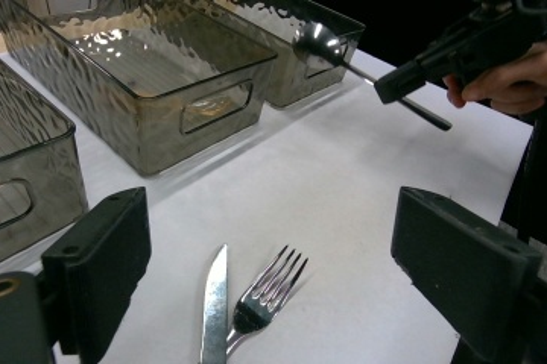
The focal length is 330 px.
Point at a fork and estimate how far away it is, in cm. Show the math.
Pixel: (265, 298)
Edge pixels: (247, 291), (276, 313)
Span in pixels = sqrt((276 - 247)^2 + (313 - 291)^2) = 36 px
Physical span: about 2.3 cm
Depth = focal length * physical span / span in pixels = 330 * 2.3 / 36 = 21.1 cm
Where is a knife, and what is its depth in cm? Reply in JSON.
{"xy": [216, 293], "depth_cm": 21.1}
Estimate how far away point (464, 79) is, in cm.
28.7
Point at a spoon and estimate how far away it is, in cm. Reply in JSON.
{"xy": [316, 41], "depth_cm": 32.8}
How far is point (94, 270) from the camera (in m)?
0.066
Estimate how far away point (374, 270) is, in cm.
24.8
